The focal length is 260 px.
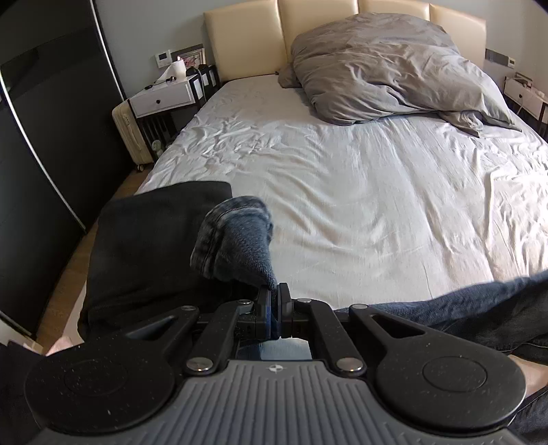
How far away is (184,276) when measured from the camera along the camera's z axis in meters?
0.233

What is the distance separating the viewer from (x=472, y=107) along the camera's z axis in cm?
67.2

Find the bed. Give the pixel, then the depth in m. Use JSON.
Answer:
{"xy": [360, 205], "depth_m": 0.513}

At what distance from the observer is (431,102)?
2.395 feet

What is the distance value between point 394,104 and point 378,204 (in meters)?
0.498

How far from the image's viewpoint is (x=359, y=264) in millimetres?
418

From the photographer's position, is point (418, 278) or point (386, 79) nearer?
point (418, 278)

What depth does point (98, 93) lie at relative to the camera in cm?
127.7

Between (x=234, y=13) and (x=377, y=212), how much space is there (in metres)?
1.444

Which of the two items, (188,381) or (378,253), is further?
(378,253)

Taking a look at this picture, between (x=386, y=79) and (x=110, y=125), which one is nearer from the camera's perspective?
(x=386, y=79)

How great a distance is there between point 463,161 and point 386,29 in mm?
777

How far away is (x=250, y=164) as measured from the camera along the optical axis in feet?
2.243

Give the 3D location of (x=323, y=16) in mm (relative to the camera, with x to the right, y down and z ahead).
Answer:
(275, -1206, 1065)

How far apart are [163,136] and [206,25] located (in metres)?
0.849

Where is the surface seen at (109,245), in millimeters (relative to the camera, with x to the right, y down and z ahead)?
(-224, 23, 294)

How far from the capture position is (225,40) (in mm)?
1229

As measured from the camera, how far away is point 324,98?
0.787 m
